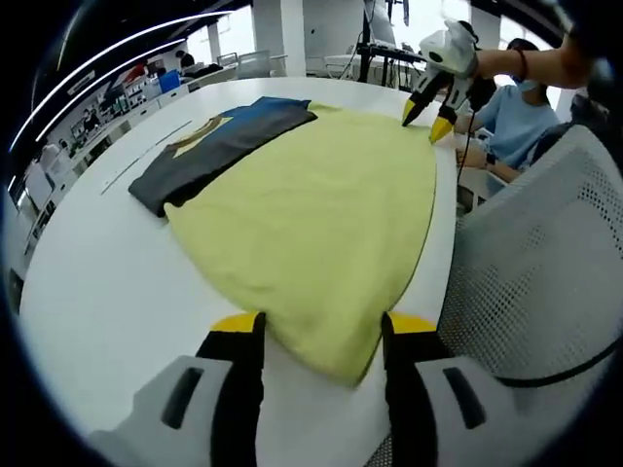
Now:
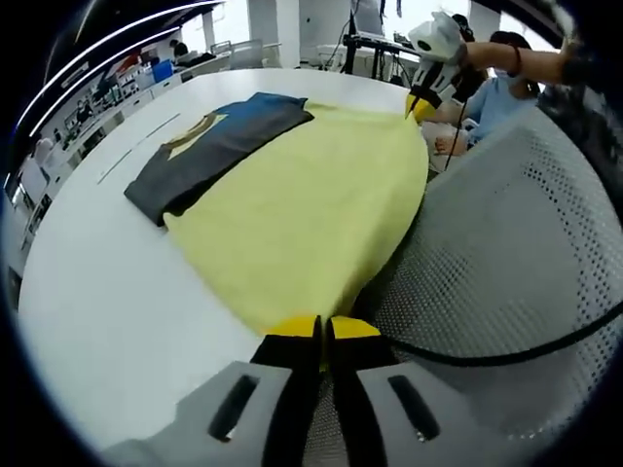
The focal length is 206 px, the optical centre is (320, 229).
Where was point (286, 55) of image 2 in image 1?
[292, 67]
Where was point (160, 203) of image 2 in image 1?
moved
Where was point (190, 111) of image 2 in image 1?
[197, 118]
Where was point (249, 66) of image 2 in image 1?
[256, 76]
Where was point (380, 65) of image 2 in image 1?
[389, 75]
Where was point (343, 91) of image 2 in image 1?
[367, 100]
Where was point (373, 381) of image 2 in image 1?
on the gripper
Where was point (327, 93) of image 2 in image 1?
[352, 102]
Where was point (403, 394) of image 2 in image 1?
on the gripper
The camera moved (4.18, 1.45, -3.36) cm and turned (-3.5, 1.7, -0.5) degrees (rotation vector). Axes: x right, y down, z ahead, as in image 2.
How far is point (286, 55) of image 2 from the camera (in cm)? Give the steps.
Match in image 1: (292, 67)
Lens distortion: too large to triangulate
Depth ~ 297.4 cm
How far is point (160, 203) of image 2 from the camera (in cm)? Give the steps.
Match in image 1: it moved, so can't triangulate
Depth ~ 18.7 cm
